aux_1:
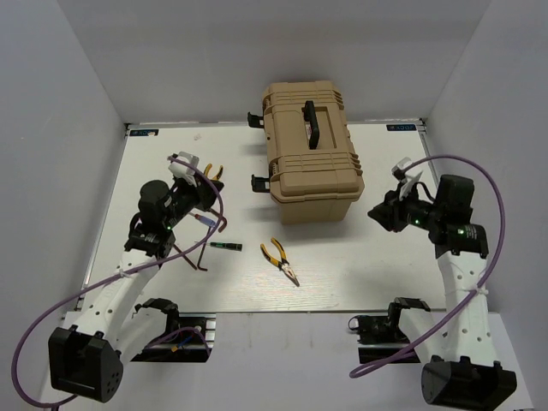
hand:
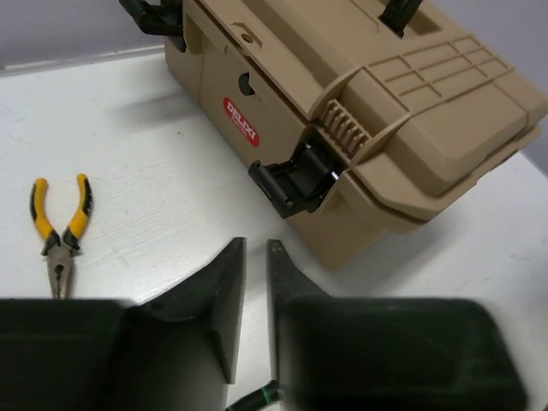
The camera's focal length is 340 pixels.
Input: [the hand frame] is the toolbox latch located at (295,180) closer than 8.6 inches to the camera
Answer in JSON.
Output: {"result": false}
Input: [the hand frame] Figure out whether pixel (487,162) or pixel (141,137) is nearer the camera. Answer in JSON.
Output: {"result": "pixel (487,162)"}
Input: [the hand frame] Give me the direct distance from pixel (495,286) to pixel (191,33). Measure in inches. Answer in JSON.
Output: {"result_in": 20.3}
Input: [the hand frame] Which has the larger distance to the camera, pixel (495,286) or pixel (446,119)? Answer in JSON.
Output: {"result": "pixel (495,286)"}
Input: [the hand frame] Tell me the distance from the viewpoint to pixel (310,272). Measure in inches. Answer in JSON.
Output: {"result_in": 16.0}
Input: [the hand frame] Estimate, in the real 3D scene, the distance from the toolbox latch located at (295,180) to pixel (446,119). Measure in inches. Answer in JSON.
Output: {"result_in": 5.1}
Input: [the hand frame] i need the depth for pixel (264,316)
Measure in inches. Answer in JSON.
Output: {"result_in": 14.4}
